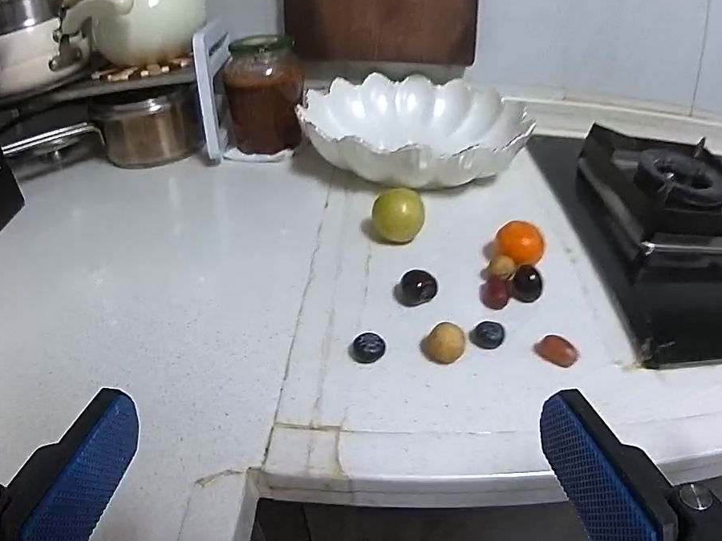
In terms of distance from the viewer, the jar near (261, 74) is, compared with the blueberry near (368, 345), farther.
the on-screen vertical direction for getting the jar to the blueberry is down
